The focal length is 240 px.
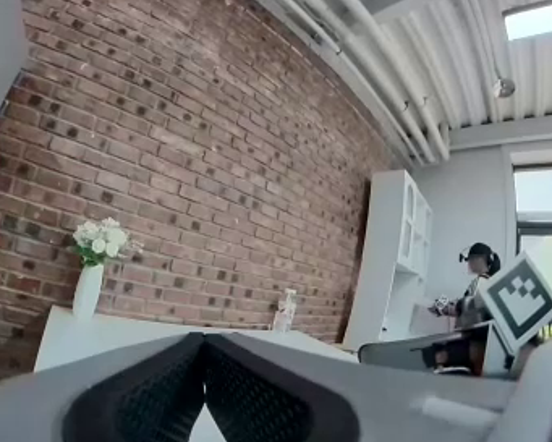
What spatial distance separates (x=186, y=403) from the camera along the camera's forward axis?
0.085 m

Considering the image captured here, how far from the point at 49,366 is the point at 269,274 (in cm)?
102.4

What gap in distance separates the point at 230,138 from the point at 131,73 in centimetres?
50.2

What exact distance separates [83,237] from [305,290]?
1230 millimetres

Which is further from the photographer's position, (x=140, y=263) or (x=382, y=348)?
(x=140, y=263)

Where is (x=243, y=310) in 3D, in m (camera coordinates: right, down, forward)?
(-0.141, 0.428, 1.137)

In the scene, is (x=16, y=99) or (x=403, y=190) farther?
(x=403, y=190)

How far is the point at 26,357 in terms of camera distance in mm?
473

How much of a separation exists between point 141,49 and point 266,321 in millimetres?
1397

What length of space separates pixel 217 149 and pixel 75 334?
34.30 inches

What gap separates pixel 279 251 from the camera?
129.6 centimetres

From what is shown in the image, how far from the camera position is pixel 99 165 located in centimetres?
66.2

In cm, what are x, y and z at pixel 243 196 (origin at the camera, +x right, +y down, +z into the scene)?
(-14.5, -11.2, 111.8)

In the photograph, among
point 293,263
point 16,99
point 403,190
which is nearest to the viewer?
point 16,99

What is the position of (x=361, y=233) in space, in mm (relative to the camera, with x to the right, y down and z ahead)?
(673, 101, 1967)

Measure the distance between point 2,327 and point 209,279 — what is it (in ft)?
2.639

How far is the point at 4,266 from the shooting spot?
44.1cm

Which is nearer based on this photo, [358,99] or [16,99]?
[16,99]

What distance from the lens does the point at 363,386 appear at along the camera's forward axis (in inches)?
2.79

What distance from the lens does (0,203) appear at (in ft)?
1.419

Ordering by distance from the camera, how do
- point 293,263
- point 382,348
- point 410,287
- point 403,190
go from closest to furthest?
point 382,348 < point 293,263 < point 403,190 < point 410,287

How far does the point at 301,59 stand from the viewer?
1471mm

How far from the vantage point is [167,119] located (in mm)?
839
